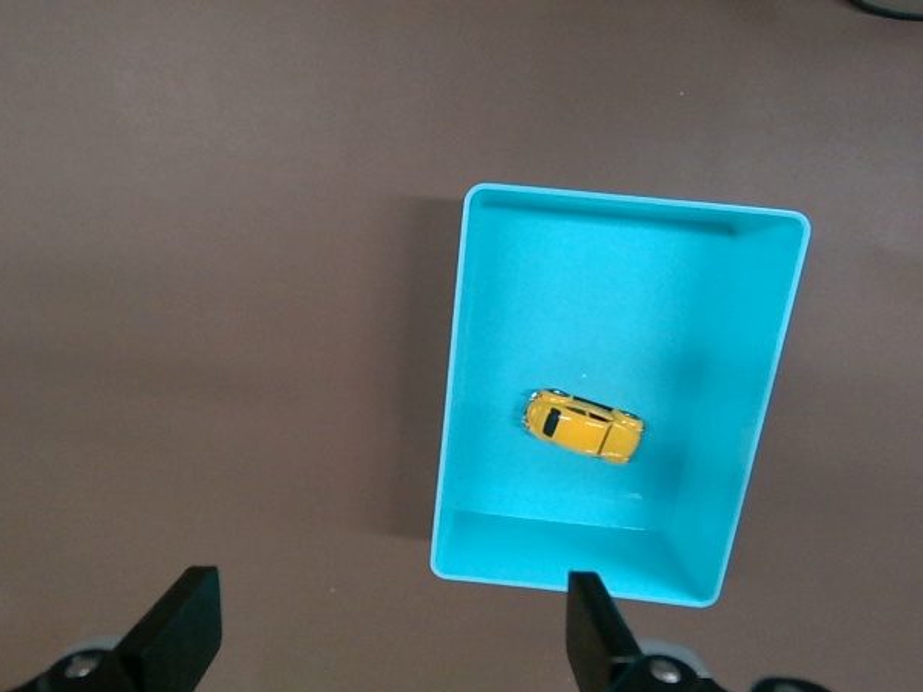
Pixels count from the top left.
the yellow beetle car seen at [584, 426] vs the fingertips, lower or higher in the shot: higher
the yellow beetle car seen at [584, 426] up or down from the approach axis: down
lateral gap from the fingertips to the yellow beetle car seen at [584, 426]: 0.141 meters to the right
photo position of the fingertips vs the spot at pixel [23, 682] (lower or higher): higher
